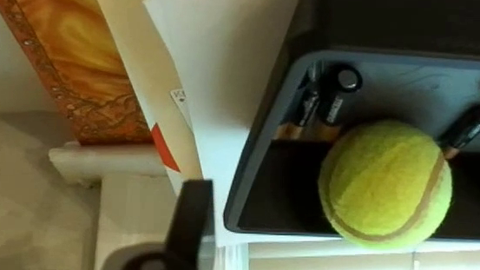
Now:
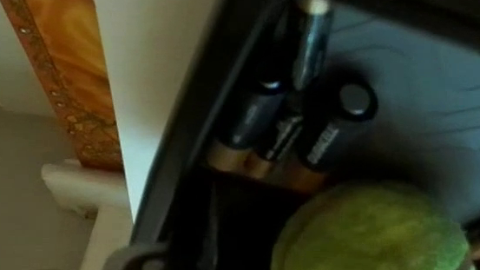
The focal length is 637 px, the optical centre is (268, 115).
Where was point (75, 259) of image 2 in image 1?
[89, 226]
